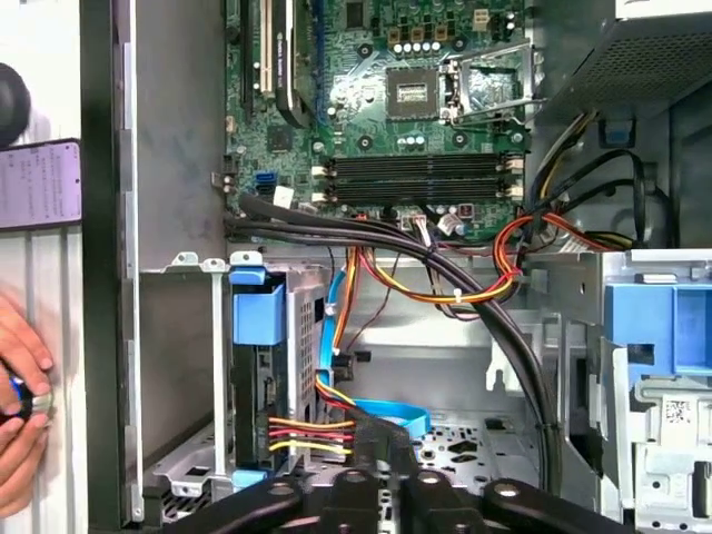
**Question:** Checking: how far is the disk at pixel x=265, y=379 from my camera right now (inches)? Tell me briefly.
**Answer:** 9 inches.

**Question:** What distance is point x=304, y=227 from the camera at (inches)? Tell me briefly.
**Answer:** About 12 inches.

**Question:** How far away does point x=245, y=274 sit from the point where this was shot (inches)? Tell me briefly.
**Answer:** Around 9 inches.

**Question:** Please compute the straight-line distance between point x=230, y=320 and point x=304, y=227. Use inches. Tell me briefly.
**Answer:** It comes to 3 inches.

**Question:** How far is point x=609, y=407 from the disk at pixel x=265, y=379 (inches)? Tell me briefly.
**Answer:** The distance is about 6 inches.

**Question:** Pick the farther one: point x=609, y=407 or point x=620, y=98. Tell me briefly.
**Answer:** Point x=620, y=98, I'd say.

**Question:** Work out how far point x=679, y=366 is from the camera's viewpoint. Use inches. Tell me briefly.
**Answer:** Around 7 inches.

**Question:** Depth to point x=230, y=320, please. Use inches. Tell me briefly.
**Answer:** Depth: 9 inches.

